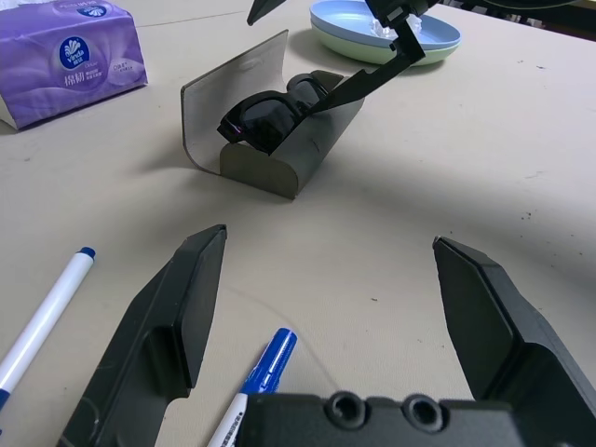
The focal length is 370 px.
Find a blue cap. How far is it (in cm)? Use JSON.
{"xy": [264, 377], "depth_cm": 14.3}
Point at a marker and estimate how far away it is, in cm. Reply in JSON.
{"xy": [17, 360], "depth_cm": 14.3}
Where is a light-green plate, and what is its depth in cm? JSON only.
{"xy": [373, 55], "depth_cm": 40.3}
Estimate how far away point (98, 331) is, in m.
0.162
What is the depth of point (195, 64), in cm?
39.0
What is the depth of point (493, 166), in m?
0.286
